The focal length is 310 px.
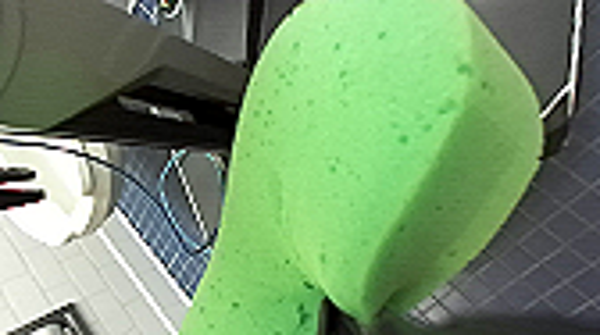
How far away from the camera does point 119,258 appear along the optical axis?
1.179 meters

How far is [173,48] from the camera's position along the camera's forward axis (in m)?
0.216

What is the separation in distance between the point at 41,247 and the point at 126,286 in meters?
0.319

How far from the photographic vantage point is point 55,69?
155 mm

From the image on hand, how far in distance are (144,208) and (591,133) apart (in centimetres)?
122.5

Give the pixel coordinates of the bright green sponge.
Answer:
(376, 169)

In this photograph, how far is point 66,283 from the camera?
3.402 ft

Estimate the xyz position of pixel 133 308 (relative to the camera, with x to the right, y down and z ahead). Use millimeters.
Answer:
(-549, 483, 1082)

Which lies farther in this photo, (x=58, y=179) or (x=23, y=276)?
(x=23, y=276)

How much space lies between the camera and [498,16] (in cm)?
35.1

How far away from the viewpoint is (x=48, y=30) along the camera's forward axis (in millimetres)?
147

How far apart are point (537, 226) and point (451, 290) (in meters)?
0.201

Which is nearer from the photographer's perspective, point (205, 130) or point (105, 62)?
point (105, 62)

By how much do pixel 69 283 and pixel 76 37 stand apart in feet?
3.858

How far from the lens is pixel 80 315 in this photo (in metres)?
0.997

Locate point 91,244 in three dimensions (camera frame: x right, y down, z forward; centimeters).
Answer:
(-75.1, 27.8, 116.3)

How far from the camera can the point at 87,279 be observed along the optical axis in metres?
1.076
